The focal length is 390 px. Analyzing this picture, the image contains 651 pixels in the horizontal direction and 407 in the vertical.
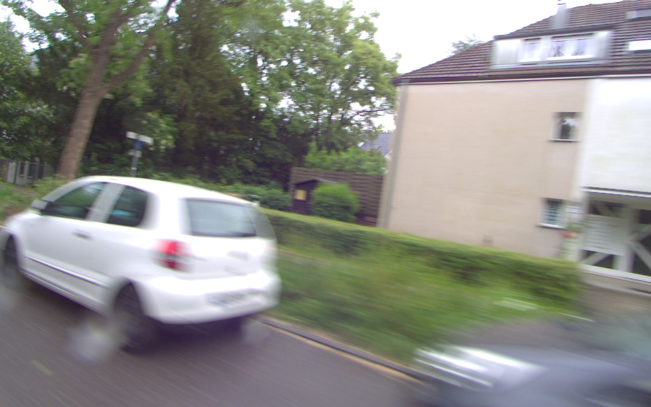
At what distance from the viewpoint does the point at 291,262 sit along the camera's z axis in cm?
631

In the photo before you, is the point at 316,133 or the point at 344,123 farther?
the point at 344,123

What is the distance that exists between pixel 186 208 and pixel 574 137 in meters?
12.9

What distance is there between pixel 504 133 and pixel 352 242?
6960 millimetres

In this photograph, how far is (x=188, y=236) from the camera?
139 inches

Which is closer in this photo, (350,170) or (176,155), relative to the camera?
(176,155)

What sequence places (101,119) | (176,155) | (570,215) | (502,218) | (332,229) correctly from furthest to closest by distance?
(176,155), (101,119), (502,218), (570,215), (332,229)

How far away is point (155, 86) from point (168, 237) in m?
18.0

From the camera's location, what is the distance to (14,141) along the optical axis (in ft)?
81.6

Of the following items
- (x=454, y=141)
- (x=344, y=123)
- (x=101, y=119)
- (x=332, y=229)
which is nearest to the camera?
(x=332, y=229)

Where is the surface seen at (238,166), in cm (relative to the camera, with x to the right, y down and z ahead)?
(-530, -220, 2363)

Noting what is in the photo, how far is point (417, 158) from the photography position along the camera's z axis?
14506 mm

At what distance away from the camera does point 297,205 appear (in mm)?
17418

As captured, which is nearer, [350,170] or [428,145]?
[428,145]

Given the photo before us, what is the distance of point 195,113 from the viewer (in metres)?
18.7

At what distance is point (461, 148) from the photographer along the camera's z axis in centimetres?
1362

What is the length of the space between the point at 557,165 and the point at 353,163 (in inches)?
457

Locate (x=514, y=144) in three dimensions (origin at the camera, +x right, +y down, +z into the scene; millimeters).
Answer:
(6247, -1858, 12686)

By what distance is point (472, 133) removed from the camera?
1345cm

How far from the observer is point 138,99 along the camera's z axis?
13.3 m

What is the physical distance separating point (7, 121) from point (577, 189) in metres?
30.4

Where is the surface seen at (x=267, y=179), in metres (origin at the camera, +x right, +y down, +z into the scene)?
(-3.77, -1.51, 25.07)

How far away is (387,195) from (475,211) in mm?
3348
